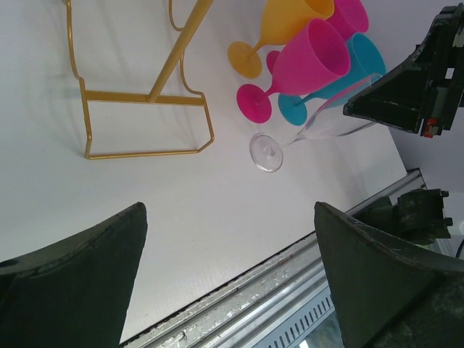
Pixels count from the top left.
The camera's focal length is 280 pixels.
Prompt: fingertips—the gold rack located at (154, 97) distance? In cm, please. Number only.
Response: 22.9

